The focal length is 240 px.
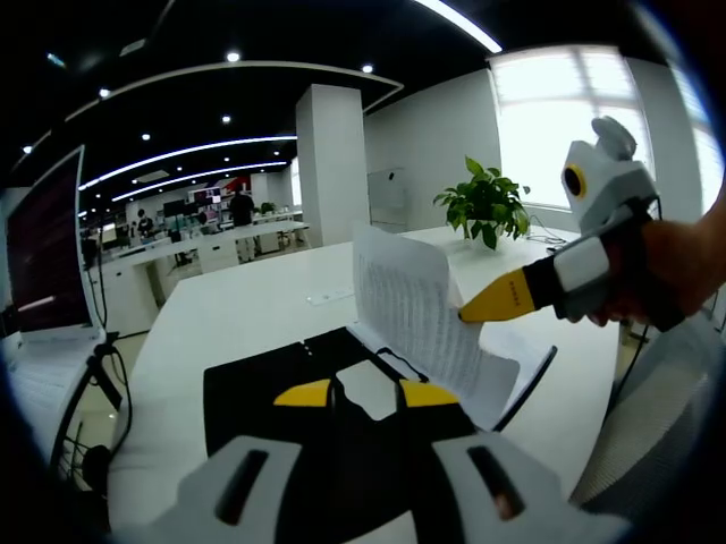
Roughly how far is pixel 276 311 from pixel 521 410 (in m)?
0.501

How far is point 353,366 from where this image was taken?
32.3cm

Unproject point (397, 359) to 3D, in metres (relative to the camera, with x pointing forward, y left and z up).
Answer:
(0.318, -0.044, -0.124)

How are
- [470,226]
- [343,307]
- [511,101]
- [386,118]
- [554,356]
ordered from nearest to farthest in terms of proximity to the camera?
[554,356]
[343,307]
[470,226]
[511,101]
[386,118]

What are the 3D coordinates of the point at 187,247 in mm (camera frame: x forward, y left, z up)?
(1817, 1706, 231)

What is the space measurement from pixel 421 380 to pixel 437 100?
3350 millimetres

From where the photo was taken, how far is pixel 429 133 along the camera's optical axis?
2.709 metres

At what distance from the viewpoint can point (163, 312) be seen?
0.513 m

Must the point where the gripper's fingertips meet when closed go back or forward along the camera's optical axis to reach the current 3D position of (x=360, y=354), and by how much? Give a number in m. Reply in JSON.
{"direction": "forward", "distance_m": 0.236}

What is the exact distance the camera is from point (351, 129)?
106.14 inches

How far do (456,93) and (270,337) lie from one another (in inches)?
126.12

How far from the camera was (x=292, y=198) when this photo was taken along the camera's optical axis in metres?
6.167

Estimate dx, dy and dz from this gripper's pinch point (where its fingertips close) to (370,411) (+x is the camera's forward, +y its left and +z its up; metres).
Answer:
(0.123, -0.002, -0.101)

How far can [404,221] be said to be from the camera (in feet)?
11.192

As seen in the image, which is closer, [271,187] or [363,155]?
[363,155]

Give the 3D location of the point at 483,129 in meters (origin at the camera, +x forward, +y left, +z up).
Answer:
(2.088, -1.317, 1.588)

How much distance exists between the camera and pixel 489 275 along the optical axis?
62.2 cm

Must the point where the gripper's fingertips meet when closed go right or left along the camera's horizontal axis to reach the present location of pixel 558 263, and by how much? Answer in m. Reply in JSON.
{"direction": "right", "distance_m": 0.096}

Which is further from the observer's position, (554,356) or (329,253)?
(329,253)

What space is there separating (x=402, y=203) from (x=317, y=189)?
1225mm

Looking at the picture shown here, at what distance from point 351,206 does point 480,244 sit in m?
2.351

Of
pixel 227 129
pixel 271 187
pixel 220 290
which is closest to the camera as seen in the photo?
pixel 220 290

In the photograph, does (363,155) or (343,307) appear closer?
(343,307)

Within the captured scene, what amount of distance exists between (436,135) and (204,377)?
3254 millimetres

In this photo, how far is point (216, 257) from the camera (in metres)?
1.920

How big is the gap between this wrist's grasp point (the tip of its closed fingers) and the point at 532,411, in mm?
231

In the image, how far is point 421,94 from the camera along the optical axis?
103.62 inches
